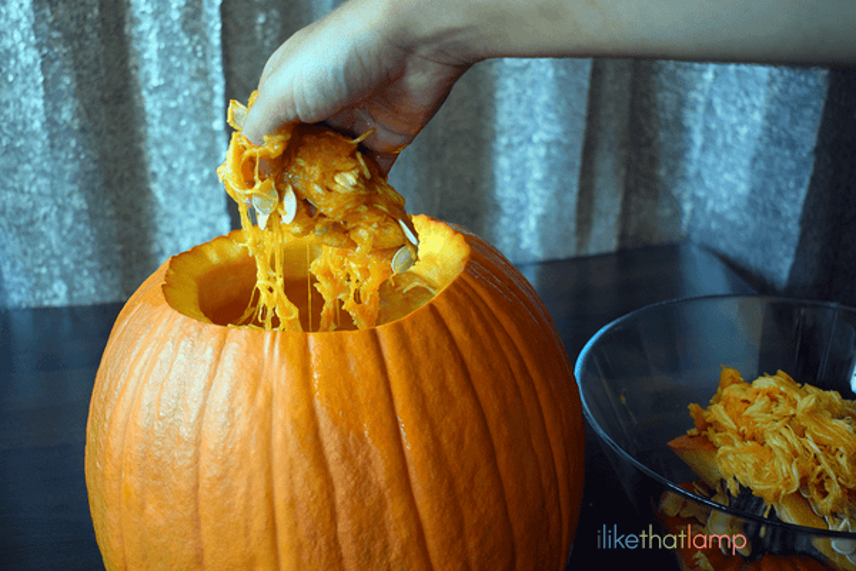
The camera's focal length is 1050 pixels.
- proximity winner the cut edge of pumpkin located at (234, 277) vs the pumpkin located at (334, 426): the pumpkin
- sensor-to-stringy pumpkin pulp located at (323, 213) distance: 606 millimetres
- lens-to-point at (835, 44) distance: 500 millimetres
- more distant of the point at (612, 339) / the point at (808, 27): the point at (612, 339)
